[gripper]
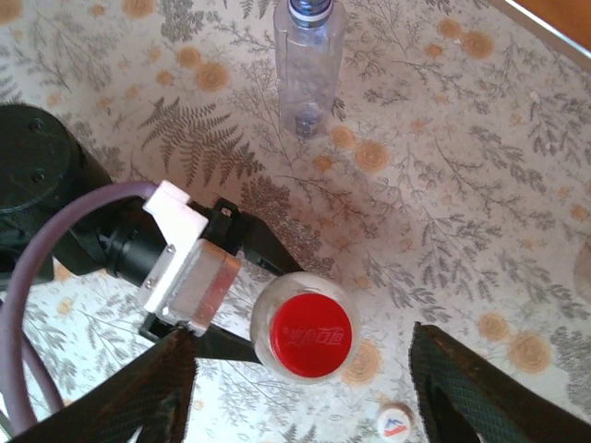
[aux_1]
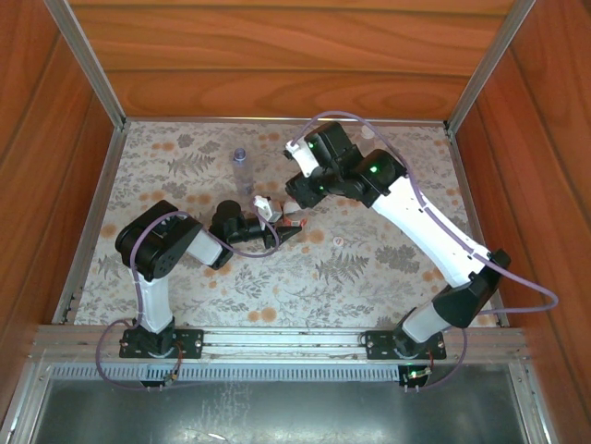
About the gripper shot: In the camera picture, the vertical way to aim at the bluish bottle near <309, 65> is up.
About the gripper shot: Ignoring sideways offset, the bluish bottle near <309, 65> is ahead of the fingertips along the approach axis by 10 in.
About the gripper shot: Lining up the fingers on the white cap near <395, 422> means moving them 4 in to the right and 10 in down.
